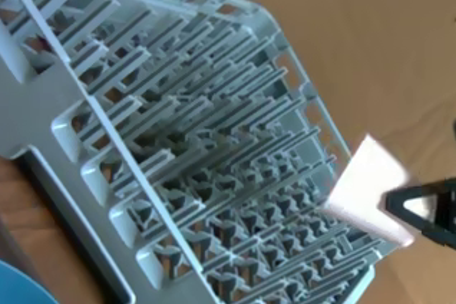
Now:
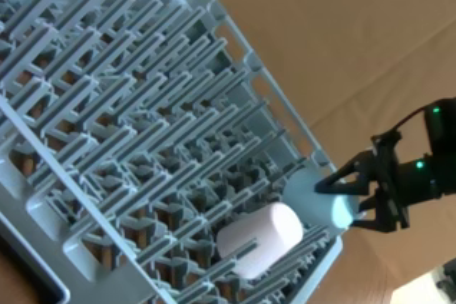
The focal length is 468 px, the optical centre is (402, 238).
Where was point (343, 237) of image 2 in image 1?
[375, 266]
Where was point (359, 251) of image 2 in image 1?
[388, 282]
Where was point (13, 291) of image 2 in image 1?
[84, 292]
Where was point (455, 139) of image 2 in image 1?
moved
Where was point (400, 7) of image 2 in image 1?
[451, 52]
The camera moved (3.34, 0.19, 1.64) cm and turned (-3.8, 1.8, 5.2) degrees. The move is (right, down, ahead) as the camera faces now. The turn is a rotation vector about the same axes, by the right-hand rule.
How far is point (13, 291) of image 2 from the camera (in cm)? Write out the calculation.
In image 1: (84, 292)
Lens distortion: too large to triangulate
Depth by eye ≈ 36.6 cm
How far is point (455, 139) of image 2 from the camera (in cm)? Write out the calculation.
In image 1: it moved, so can't triangulate
Depth by eye ≈ 60.1 cm
